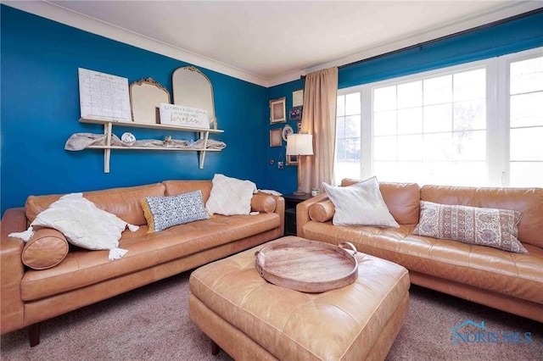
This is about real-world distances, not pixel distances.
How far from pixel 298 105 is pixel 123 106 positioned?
226cm

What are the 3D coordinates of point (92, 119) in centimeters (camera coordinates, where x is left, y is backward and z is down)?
(162, -220, -55)

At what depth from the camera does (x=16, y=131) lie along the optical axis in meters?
1.99

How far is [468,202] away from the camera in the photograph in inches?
82.3

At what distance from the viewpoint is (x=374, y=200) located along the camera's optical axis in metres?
2.36

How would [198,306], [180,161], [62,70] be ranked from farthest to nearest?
[180,161]
[62,70]
[198,306]

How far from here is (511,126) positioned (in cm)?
221

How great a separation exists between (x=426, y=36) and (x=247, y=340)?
10.5 feet

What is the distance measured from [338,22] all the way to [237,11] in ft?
3.12

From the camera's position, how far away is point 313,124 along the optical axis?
3.38 meters

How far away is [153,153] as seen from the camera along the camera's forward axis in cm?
281

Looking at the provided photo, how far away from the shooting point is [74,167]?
2268 millimetres

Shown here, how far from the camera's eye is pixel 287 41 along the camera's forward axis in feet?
8.90

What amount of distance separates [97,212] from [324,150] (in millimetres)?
2566

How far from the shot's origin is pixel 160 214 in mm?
2225

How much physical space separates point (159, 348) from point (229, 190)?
173 cm

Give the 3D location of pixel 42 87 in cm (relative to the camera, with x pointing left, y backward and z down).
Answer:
(196, -209, -80)

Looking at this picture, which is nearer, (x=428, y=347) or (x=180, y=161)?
(x=428, y=347)

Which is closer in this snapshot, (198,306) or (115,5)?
(198,306)

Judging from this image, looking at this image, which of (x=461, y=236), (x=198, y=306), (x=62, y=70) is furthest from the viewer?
(x=62, y=70)

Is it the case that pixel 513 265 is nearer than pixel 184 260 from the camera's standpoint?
Yes

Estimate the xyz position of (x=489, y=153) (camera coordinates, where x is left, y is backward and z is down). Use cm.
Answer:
(-207, -231, -25)

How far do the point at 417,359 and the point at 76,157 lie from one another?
301 centimetres
